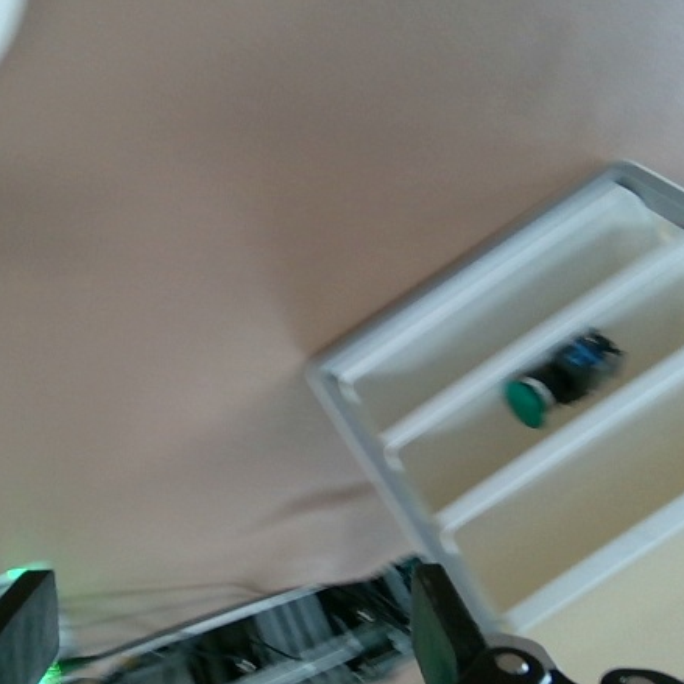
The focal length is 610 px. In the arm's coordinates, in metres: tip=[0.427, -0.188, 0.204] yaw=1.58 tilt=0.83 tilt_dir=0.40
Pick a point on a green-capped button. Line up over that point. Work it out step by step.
Green-capped button: at (532, 401)
Going straight down, the gripper lands at: (85, 187)
Error right in the picture ≈ 0.240 m
Error up in the picture ≈ -0.162 m
Picture right, in the arm's axes = (cos(yaw), sin(yaw)) = (cos(1.58), sin(1.58)) = (-0.009, 1.000)
Picture up, in the arm's axes = (-sin(yaw), cos(yaw)) = (-1.000, -0.009)
Move = error right × picture right + error up × picture up = 0.240 × (-0.009, 1.000) + (-0.162) × (-1.000, -0.009) = (0.160, 0.241) m
New position = tip + move = (0.427, -0.188) + (0.160, 0.241) = (0.587, 0.053) m
Distance to move = √(0.160² + 0.241²) = 0.289 m
Lined up before moving (within 0.02 m)? 0.289 ≥ 0.02, so no
